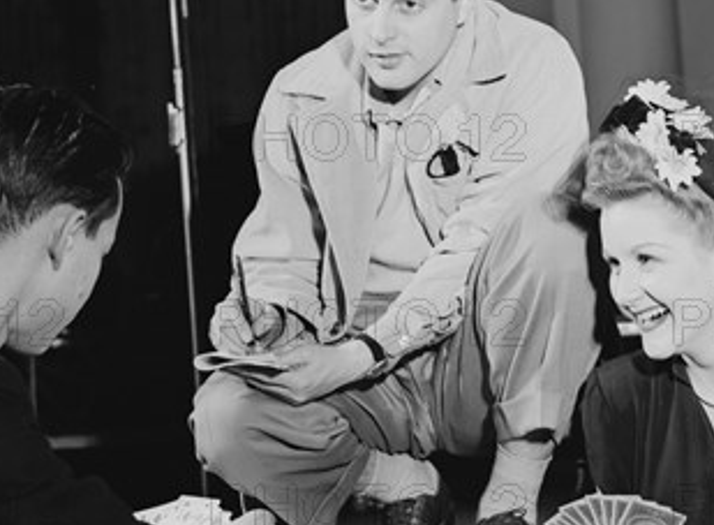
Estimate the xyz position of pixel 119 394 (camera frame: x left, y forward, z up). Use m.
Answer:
(0.83, 5.03, -0.46)

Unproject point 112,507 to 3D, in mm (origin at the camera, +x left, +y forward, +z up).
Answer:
(261, 1547, -262)

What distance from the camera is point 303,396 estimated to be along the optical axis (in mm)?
2413

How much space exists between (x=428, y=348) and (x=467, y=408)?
0.12m

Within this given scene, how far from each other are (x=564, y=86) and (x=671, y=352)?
30.3 inches

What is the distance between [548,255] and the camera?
93.0 inches

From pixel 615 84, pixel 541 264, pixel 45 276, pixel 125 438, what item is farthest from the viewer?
pixel 615 84

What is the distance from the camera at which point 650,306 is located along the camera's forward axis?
6.20 feet

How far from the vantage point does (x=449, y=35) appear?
253 cm

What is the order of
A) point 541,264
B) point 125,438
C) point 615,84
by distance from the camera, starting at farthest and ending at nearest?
1. point 615,84
2. point 125,438
3. point 541,264

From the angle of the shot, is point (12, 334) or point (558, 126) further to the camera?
point (558, 126)

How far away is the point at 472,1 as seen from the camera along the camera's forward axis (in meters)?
2.56

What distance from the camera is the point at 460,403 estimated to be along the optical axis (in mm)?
2455

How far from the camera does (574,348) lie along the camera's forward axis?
2.37 meters

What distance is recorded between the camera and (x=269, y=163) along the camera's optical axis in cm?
257

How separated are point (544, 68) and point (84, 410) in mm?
2919

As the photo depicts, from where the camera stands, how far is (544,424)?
234cm

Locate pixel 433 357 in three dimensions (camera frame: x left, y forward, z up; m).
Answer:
(-0.13, 2.48, -0.16)

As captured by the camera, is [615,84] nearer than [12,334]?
No

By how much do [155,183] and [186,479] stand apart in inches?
107

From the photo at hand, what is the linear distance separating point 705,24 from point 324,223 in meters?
6.75

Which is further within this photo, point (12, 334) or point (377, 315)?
point (377, 315)

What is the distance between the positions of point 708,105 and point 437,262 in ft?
1.91
